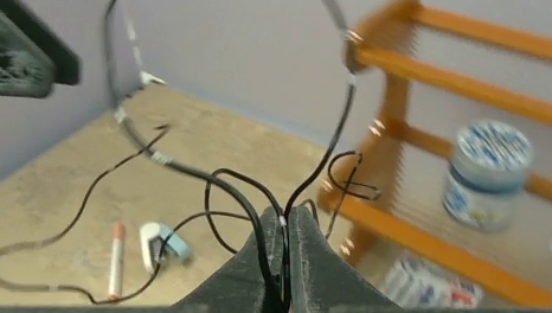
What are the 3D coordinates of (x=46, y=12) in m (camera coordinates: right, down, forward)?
(-0.350, -0.220, 0.797)

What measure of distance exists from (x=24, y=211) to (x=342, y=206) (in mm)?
484

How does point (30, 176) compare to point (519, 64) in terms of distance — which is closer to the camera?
point (519, 64)

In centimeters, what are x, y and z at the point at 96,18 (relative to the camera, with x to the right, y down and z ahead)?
(-30.1, -23.2, 87.5)

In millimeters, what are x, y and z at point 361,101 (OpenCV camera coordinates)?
(117, -75, 701)

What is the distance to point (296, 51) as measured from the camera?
722mm

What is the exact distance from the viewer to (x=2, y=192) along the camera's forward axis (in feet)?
2.480

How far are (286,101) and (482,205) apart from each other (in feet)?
1.375

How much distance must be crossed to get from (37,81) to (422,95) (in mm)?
474

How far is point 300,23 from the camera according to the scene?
0.689 meters

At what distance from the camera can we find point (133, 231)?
67.9 centimetres

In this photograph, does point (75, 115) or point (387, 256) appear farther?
point (75, 115)

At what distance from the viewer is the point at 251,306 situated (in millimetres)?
76

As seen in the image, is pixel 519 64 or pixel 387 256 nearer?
pixel 519 64

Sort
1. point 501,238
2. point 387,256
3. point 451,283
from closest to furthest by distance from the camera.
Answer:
point 501,238, point 451,283, point 387,256

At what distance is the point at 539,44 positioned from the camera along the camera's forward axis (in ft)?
1.314

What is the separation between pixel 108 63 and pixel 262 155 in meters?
0.324

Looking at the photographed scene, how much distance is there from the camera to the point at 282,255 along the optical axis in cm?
10.4

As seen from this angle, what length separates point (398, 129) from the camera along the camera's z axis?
52.9cm

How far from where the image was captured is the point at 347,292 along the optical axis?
0.271 ft

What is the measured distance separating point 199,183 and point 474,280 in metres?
0.437

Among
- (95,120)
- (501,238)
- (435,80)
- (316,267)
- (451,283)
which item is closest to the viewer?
(316,267)

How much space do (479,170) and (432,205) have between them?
0.073 m
